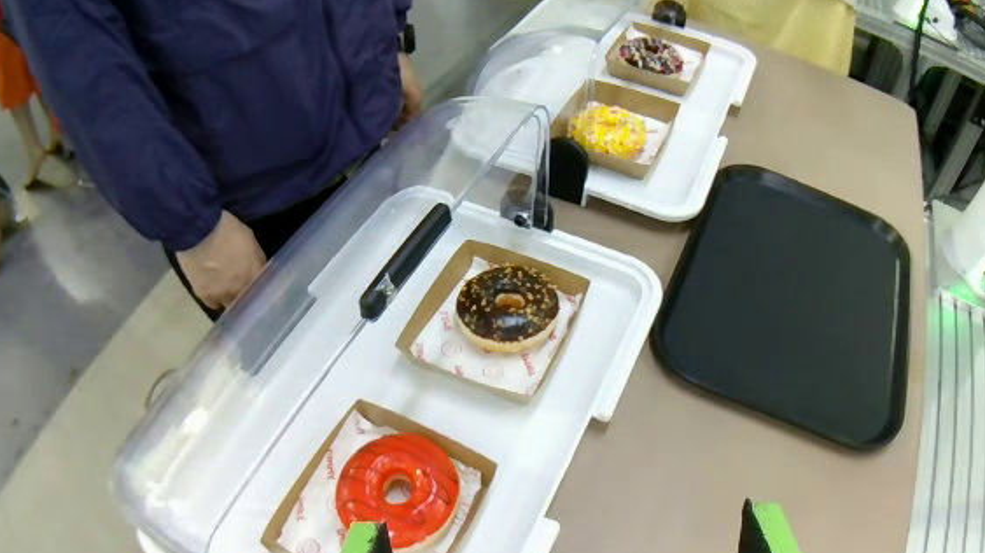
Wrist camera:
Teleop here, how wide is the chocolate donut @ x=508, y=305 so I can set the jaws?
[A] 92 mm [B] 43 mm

[A]

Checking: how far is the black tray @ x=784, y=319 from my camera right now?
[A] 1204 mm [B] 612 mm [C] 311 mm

[B]

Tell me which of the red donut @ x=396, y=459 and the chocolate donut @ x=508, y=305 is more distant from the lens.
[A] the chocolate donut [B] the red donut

[A]

